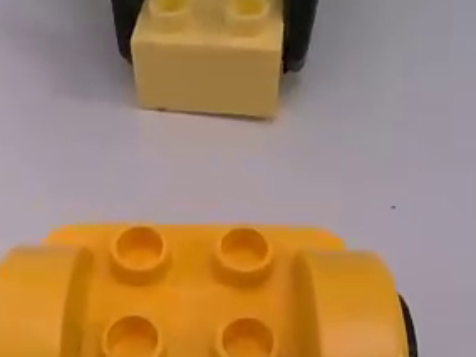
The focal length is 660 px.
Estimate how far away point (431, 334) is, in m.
0.118
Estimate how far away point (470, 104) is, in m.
0.153
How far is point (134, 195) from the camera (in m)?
0.135
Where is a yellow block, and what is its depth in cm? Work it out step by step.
Position in the image: (208, 36)
Opposite edges: (135, 30), (282, 37)
Size in the image = sqrt((282 - 135)**2 + (37 - 30)**2) = 147 px
Real size ~ 3.1 cm
Depth = focal length * real size / size in the image = 660 * 3.1 / 147 = 13.9 cm
